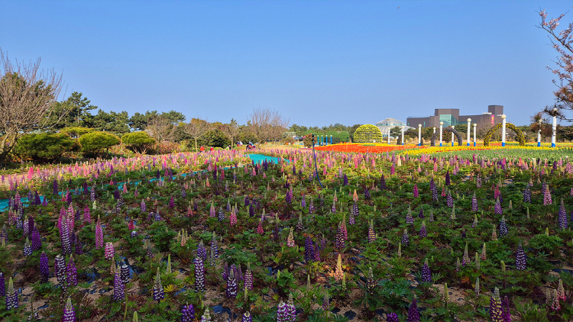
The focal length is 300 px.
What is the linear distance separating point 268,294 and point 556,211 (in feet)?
18.8

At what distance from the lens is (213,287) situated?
404 cm

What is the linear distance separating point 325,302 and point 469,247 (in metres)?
2.81

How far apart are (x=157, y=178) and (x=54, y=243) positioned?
644 cm

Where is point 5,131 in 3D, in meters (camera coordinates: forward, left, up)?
(17.30, 16.29, 1.71)

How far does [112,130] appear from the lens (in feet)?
153

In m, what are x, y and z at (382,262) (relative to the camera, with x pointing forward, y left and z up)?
(4.18, -1.35, -1.42)

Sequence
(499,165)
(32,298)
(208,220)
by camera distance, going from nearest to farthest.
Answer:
(32,298), (208,220), (499,165)

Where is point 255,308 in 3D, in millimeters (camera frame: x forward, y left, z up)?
(3248, 337, -1611)

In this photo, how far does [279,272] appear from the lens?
3.64m

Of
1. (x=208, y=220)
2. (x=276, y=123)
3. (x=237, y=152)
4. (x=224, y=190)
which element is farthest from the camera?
(x=276, y=123)

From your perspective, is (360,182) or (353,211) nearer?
(353,211)

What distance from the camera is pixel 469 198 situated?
706cm

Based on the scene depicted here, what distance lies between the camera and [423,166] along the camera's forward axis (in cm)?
1210

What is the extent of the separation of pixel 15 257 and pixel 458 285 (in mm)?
6630

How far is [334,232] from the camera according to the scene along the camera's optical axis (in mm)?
5359

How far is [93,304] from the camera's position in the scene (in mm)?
3373

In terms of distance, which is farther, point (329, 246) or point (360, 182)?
point (360, 182)

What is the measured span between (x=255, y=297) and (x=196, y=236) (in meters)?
2.46

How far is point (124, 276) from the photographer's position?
344 centimetres

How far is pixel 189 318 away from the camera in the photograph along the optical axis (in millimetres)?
2881

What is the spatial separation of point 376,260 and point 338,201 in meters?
2.99
